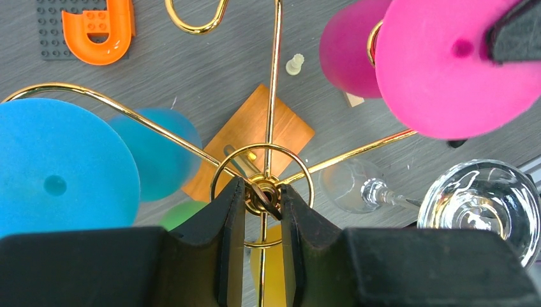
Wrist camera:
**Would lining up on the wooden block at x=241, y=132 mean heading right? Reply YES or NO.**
NO

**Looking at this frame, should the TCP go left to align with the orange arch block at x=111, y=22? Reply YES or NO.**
YES

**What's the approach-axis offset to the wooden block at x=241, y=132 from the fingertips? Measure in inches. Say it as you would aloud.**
nine inches

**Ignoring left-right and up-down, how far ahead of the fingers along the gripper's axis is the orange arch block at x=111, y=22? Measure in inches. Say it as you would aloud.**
thirteen inches

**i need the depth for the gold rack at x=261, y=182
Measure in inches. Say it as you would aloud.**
six inches

